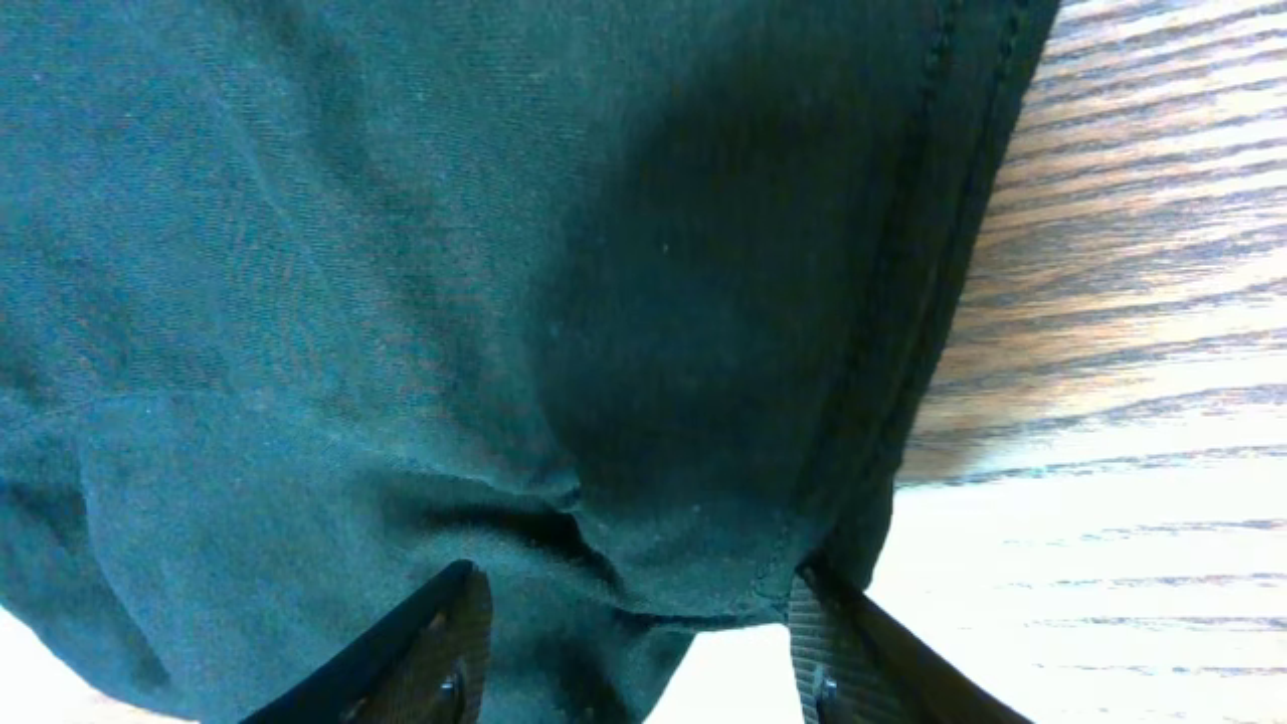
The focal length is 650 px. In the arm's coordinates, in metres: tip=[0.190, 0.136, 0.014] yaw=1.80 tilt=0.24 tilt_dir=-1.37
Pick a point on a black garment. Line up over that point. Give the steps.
Black garment: pixel (479, 272)
Going straight down, the gripper lands at: (664, 516)
Offset right in the picture ≈ -0.035 m
Offset up in the picture ≈ 0.039 m
Picture right, in the arm's axes = (cos(yaw), sin(yaw)) = (cos(1.80), sin(1.80)) = (-0.227, 0.974)
Picture up, in the arm's axes = (-sin(yaw), cos(yaw)) = (-0.974, -0.227)
Move = offset right × picture right + offset up × picture up = -0.035 × (-0.227, 0.974) + 0.039 × (-0.974, -0.227) = (-0.030, -0.043) m
Target = tip + move = (0.190, 0.136) + (-0.030, -0.043) = (0.160, 0.093) m
Length of the move = √((-0.030)² + (-0.043)²) = 0.052 m
Already lined up (within 0.02 m)? 0.052 ≥ 0.02, so no
